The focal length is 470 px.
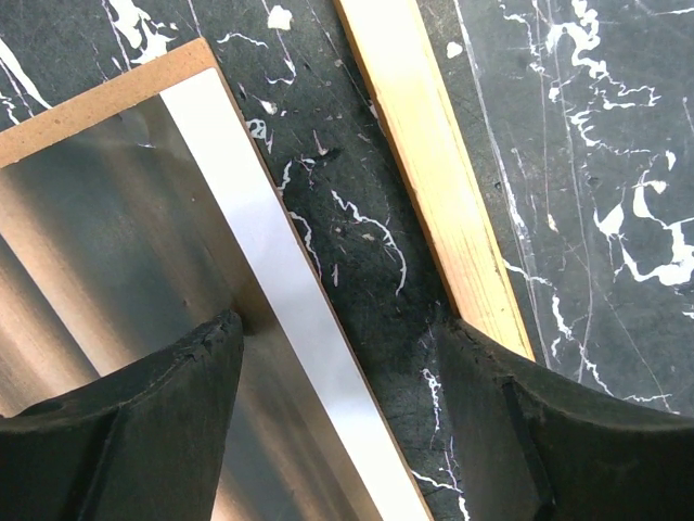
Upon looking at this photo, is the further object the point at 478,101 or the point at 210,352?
the point at 478,101

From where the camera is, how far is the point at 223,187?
137 mm

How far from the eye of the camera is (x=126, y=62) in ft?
0.424

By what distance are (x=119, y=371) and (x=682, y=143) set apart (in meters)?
0.166

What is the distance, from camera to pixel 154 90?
5.07 inches

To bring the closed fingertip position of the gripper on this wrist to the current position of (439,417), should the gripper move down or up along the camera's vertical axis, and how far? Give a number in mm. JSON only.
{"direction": "down", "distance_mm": 38}

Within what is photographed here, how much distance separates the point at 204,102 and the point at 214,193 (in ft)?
0.084

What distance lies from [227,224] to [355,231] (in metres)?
0.039

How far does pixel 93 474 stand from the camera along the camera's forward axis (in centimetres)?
6.2

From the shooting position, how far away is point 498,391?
91 mm

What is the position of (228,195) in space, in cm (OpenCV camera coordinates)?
(-3.5, -1.9, 13.8)

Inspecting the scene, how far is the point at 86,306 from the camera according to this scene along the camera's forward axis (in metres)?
0.148

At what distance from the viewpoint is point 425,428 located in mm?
172

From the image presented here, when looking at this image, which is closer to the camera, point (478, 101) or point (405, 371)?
point (478, 101)

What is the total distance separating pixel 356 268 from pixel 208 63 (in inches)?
2.88

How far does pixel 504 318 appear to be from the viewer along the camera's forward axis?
0.469ft

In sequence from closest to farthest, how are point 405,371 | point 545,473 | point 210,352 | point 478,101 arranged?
point 545,473 < point 210,352 < point 478,101 < point 405,371

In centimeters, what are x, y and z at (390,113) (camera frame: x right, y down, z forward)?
(1.2, -3.9, 12.6)

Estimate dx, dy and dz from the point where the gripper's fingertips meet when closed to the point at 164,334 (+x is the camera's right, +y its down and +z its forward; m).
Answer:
(-0.056, 0.005, 0.003)

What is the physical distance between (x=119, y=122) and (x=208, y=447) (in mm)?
91

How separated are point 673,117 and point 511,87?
0.051 meters

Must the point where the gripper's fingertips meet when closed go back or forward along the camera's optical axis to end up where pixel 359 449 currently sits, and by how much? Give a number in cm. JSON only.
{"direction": "forward", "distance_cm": 2.1}

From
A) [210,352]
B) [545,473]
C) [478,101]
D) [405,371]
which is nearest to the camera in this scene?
[545,473]

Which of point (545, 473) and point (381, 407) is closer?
point (545, 473)

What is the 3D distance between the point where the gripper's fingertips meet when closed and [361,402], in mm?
34

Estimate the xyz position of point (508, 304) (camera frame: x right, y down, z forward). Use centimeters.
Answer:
(4.9, 1.3, 14.3)

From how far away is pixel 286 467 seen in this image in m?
0.171
